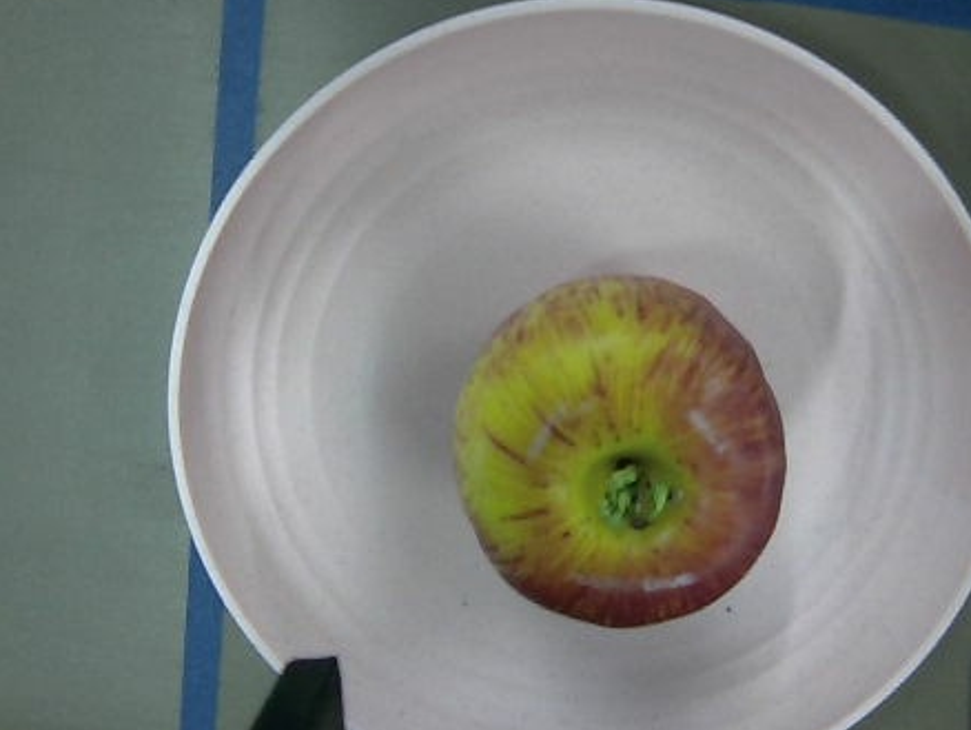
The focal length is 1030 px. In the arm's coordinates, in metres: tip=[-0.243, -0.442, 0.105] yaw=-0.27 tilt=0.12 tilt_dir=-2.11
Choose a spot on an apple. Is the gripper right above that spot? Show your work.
Apple: at (621, 451)
Going straight down, the gripper lands at: (639, 567)
Gap right in the picture ≈ -0.004 m
Gap up in the picture ≈ 0.021 m
Picture right, in the arm's axes = (cos(yaw), sin(yaw)) = (cos(-0.27), sin(-0.27)) = (0.964, -0.267)
Picture up, in the arm's axes = (-sin(yaw), cos(yaw)) = (0.267, 0.964)
Move = gap right × picture right + gap up × picture up = -0.004 × (0.964, -0.267) + 0.021 × (0.267, 0.964) = (0.002, 0.021) m
Target = tip + move = (-0.243, -0.442) + (0.002, 0.021) = (-0.241, -0.421) m
Distance to move = √(0.002² + 0.021²) = 0.021 m
Lined up (within 0.02 m)? 0.021 ≥ 0.02, so no
